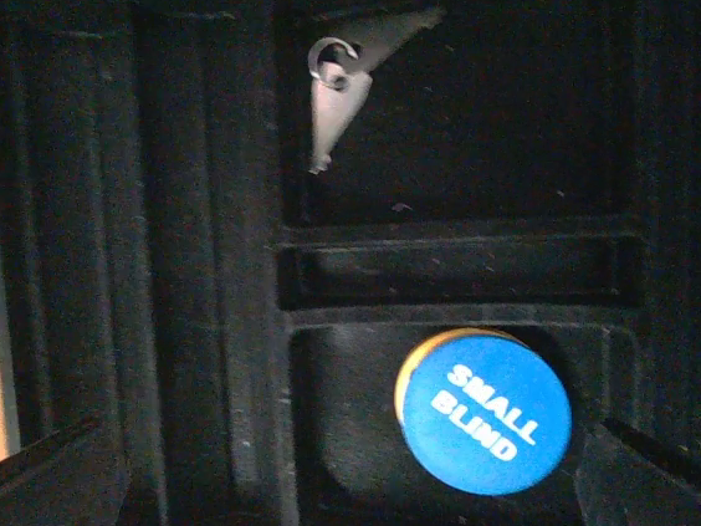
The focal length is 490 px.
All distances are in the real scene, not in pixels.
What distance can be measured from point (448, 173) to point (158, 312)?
10.9 centimetres

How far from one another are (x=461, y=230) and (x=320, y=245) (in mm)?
42

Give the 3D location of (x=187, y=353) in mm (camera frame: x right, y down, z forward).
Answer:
(-57, 32, 169)

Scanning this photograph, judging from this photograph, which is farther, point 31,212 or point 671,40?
point 31,212

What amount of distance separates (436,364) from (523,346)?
0.085 ft

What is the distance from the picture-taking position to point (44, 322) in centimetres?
16.9

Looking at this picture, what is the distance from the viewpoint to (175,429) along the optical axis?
173 millimetres

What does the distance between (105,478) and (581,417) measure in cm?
12.7

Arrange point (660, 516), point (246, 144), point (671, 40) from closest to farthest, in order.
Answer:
point (660, 516)
point (671, 40)
point (246, 144)

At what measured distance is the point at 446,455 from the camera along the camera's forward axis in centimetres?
14.6

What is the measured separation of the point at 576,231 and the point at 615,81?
44 millimetres

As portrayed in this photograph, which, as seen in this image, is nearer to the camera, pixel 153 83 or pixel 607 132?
pixel 607 132

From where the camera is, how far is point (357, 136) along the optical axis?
0.507 ft

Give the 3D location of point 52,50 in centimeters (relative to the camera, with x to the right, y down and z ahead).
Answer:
(-10.5, -7.5, 16.9)

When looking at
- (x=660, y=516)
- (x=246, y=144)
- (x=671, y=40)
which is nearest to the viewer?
(x=660, y=516)

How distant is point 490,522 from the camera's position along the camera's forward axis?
0.500ft

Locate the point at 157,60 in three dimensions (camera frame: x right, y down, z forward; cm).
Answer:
(-6.5, -6.8, 16.3)

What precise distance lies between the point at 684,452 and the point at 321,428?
10.6 cm

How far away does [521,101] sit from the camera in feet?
0.468

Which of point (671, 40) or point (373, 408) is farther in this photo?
point (373, 408)

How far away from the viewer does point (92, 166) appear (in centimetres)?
17.1

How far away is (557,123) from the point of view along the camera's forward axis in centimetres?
14.0

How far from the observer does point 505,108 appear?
144 mm
